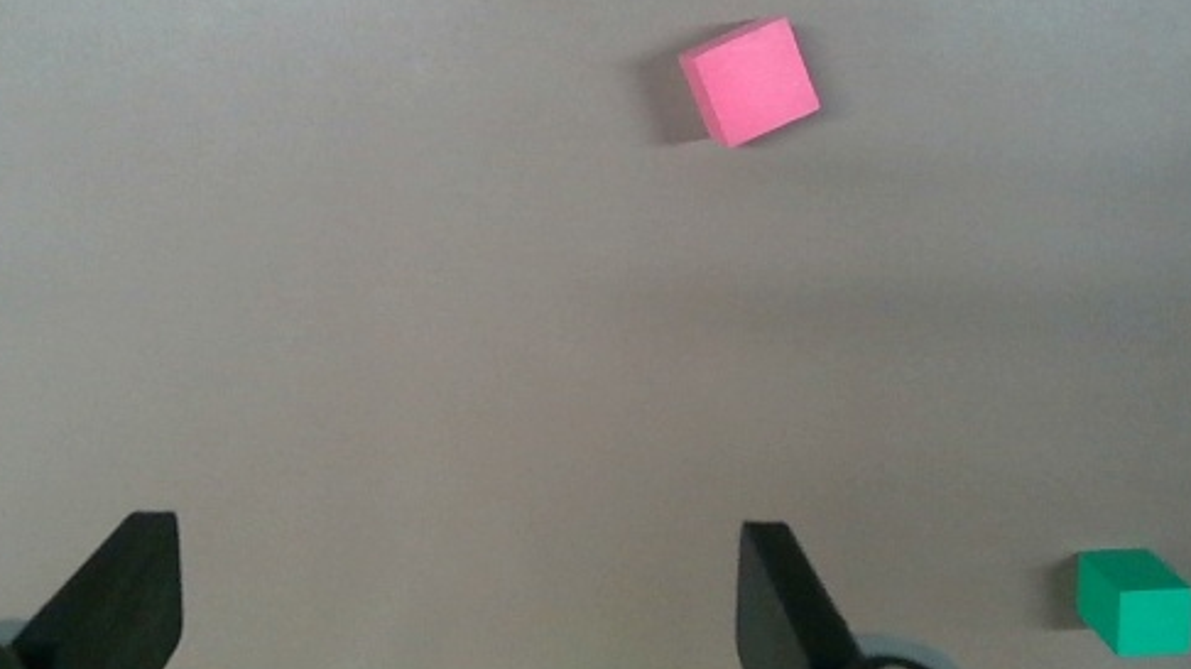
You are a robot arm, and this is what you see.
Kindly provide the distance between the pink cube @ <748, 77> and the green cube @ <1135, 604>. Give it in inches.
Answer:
17.7 in.
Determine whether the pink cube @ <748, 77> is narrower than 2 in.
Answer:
No.
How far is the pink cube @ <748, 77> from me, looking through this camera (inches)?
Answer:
22.3 in.
